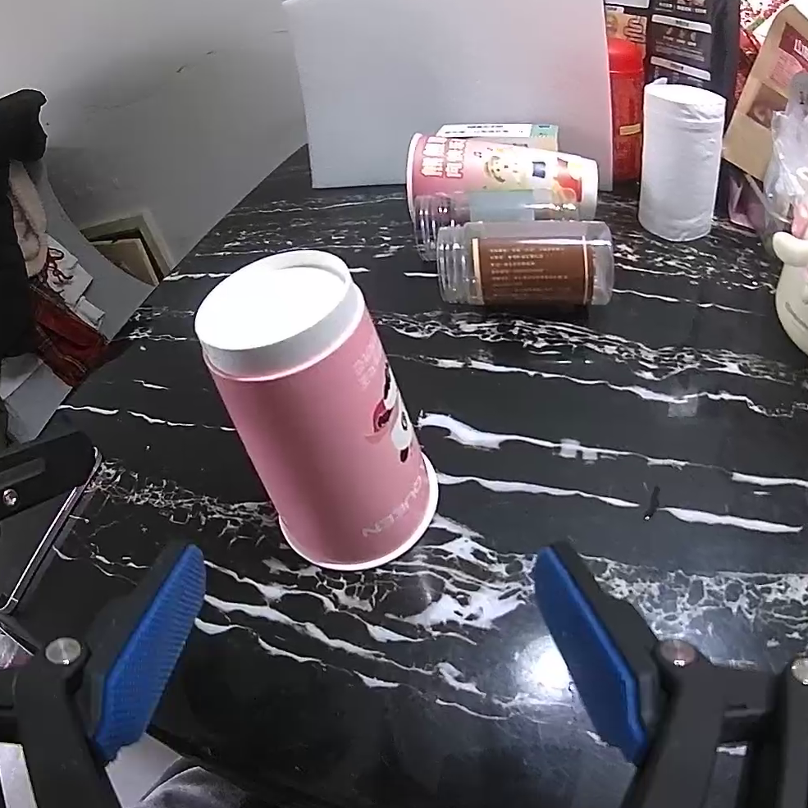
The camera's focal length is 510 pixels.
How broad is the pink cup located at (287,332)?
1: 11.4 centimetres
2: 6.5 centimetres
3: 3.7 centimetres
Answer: 2
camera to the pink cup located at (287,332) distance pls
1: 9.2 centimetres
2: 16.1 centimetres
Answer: 2
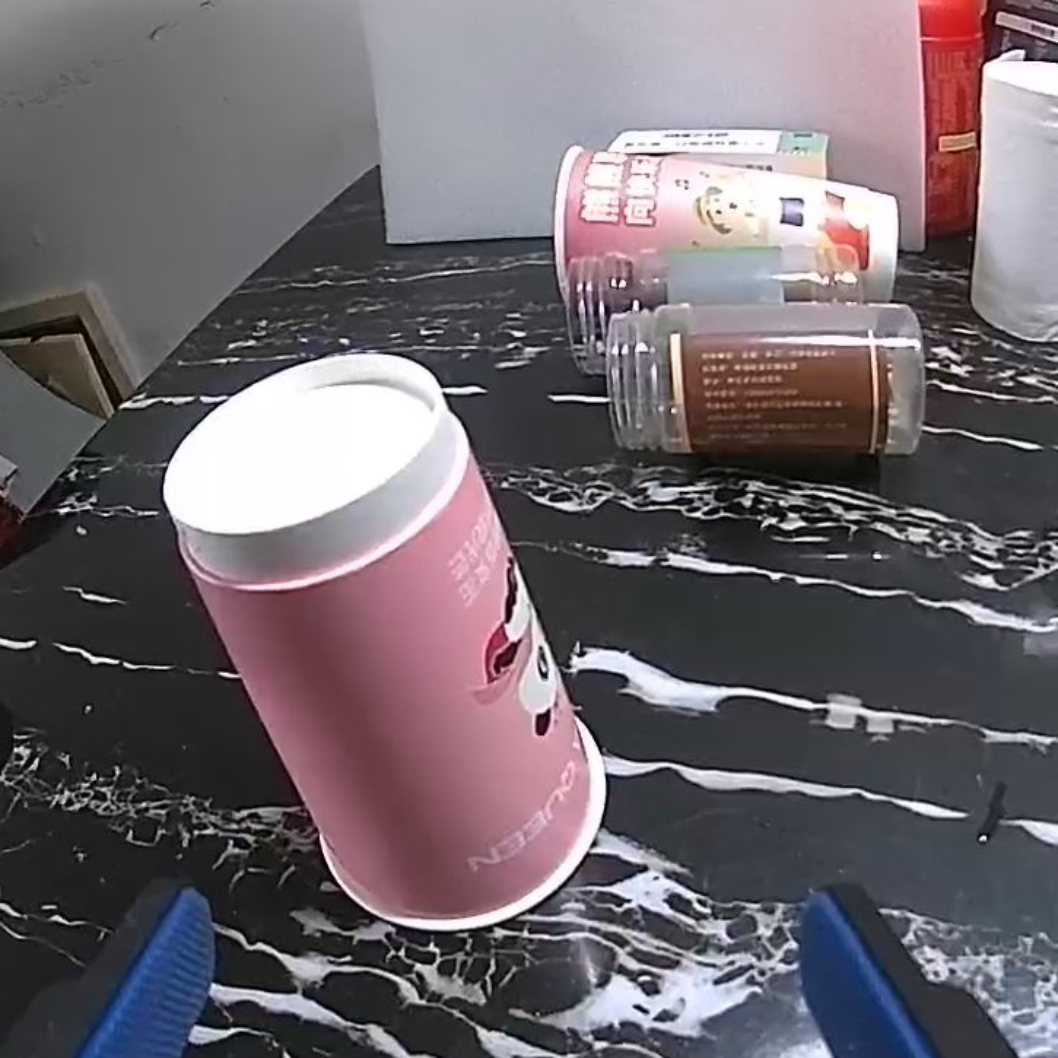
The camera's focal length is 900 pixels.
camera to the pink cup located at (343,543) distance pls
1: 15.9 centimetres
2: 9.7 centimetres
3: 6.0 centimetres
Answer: 1
